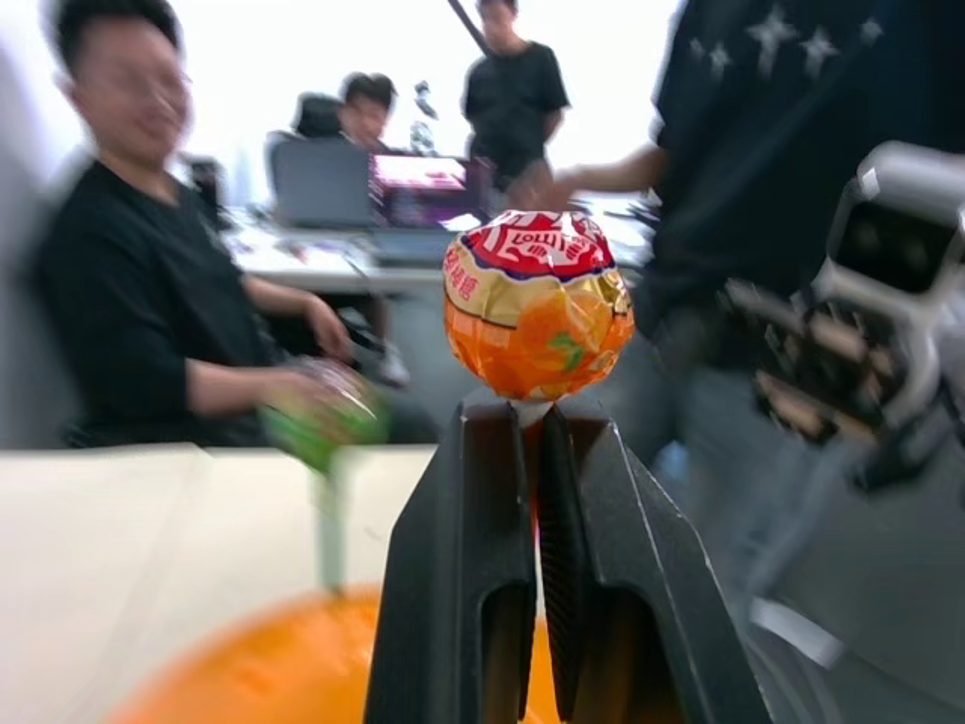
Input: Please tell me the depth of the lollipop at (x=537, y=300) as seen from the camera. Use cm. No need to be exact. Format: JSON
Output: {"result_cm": 8}
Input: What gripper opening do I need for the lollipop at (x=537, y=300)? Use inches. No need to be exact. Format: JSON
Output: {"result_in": 1}
